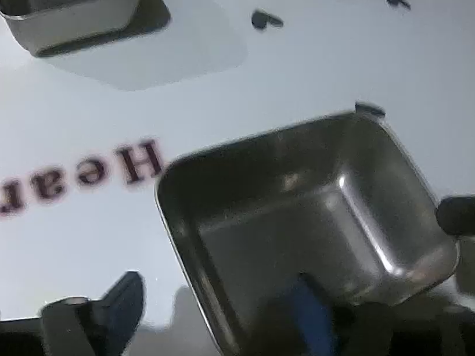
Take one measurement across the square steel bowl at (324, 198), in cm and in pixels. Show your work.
Physical size ≈ 12.1 cm
Edges: (190, 283), (414, 166)
Apparent size = √((414 - 190)² + (283 - 166)²) = 253 px
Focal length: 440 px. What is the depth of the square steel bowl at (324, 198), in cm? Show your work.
Distance = focal length × physical size / apparent size = 440 × 12.1 / 253 = 21.0 cm
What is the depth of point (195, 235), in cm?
21.1
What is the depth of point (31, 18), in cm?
23.8
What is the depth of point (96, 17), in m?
0.262
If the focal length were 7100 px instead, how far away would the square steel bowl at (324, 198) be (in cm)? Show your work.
Distance = focal length × physical size / apparent size = 7100 × 12.1 / 253 = 339.6 cm
